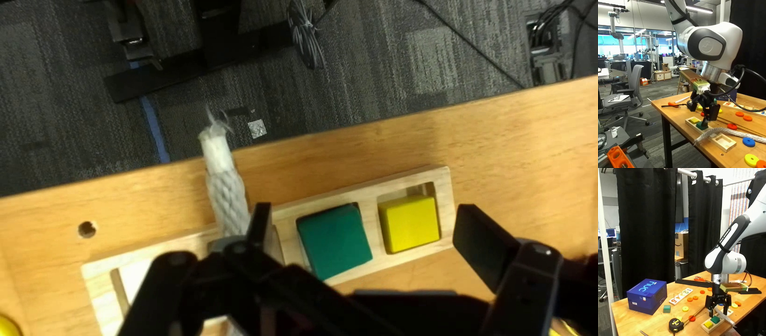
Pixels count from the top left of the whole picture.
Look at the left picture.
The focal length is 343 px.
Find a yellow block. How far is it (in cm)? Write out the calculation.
Pixel: (410, 223)
Opposite edges: (381, 230), (438, 216)
Span in pixels = √((438 − 381)² + (230 − 216)²) = 59 px
True span ≈ 3.7 cm
Distance = focal length × true span ÷ span in pixels = 343 × 3.7 ÷ 59 = 21.5 cm
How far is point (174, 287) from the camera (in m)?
0.095
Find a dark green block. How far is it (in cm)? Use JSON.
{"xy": [334, 240], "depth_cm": 19.4}
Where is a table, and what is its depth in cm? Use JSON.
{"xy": [523, 140], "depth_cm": 23.5}
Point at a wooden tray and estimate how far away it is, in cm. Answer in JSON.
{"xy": [443, 206], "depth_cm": 21.4}
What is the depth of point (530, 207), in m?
0.243
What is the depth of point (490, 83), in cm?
124.6
